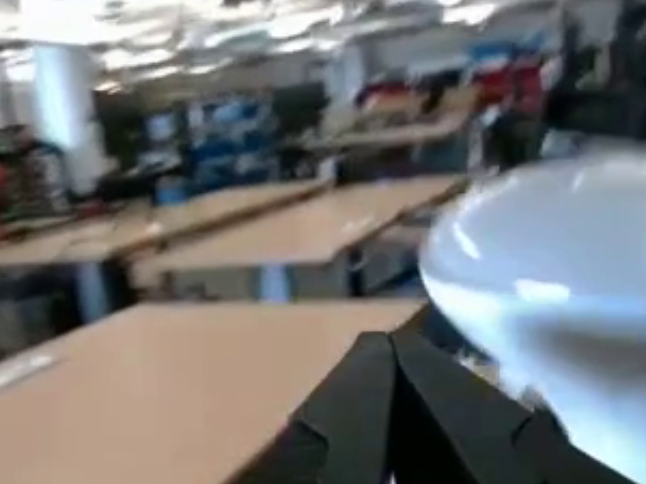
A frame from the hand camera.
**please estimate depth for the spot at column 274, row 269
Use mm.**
2283 mm

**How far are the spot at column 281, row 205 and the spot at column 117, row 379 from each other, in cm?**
226.3 cm

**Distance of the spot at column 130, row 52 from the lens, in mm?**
5892 mm

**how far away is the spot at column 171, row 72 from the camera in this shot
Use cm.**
594.3 cm

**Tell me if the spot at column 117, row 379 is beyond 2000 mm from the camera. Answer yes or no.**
No

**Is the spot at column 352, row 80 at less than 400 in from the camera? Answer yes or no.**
Yes

